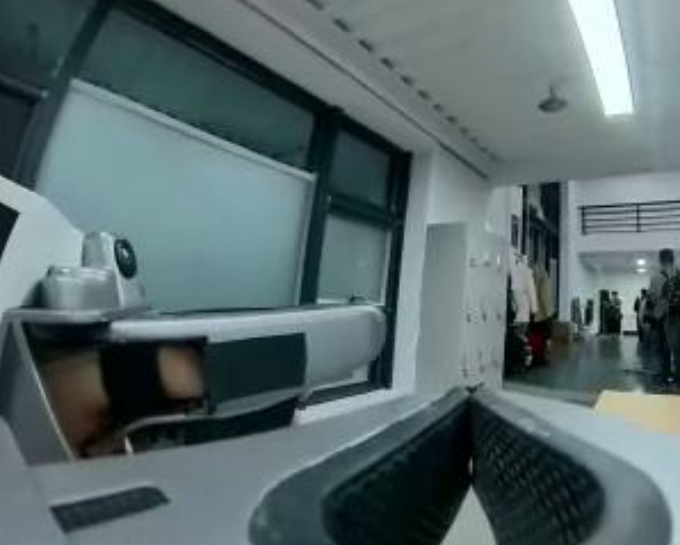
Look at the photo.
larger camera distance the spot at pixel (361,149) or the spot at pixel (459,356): The spot at pixel (361,149)
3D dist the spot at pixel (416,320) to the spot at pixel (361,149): 1.52 m
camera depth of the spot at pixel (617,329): 4.45 m
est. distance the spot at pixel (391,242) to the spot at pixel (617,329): 4.44 m
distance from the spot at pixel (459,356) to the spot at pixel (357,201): 1.44 m
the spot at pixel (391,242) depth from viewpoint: 3.00 m
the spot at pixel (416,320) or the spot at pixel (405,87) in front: The spot at pixel (405,87)
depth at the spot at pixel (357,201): 2.76 m
